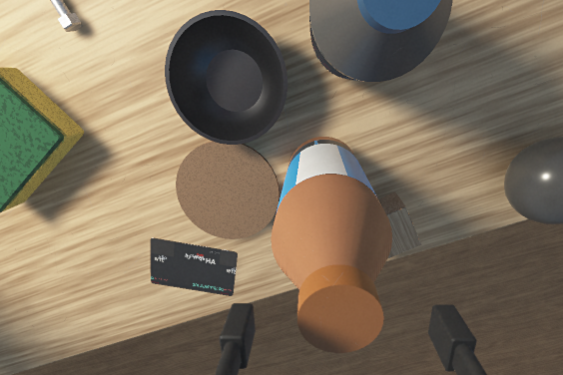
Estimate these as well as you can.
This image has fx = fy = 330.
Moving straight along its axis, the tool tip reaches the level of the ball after 14 centimetres.
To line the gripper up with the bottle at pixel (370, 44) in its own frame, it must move 9 centimetres up.
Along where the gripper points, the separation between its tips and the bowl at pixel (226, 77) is 19 centimetres.
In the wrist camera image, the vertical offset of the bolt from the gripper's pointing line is 12 centimetres up.
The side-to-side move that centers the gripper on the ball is 16 centimetres right.
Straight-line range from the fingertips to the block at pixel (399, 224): 18 centimetres.
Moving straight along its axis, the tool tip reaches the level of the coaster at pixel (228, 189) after 20 centimetres.
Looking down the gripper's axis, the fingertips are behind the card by 20 centimetres.
